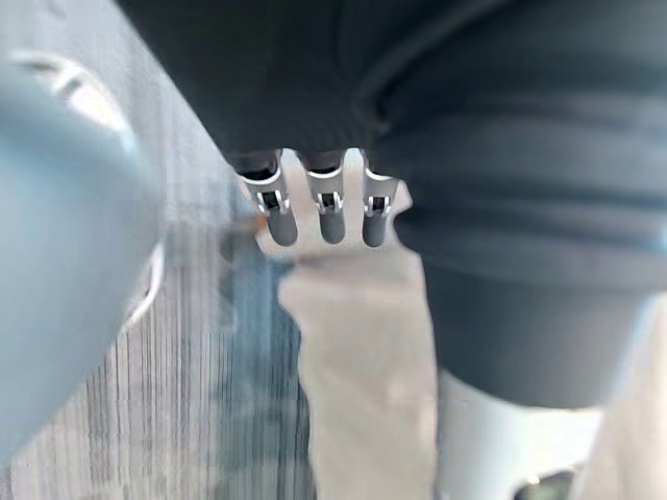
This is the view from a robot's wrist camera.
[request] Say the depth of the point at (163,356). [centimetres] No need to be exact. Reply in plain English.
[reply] The estimated depth of the point at (163,356) from the camera is 53 cm.
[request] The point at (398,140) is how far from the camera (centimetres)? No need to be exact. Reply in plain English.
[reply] The point at (398,140) sits 6 cm from the camera.
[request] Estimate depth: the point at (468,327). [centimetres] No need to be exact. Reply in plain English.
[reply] The point at (468,327) lies at roughly 7 cm from the camera.
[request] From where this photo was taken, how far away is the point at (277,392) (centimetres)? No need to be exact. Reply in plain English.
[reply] The camera sees the point at (277,392) at a depth of 66 cm.
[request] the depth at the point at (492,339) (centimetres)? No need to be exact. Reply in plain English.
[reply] Looking through the camera, the point at (492,339) is about 7 cm away.
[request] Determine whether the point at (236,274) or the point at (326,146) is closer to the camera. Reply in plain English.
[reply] Comparing the point at (236,274) and the point at (326,146), the smaller distance from the camera belongs to the point at (326,146).
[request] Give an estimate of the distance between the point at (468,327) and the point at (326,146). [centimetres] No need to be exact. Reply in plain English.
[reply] The vector from the point at (468,327) to the point at (326,146) has a length of 6 cm.
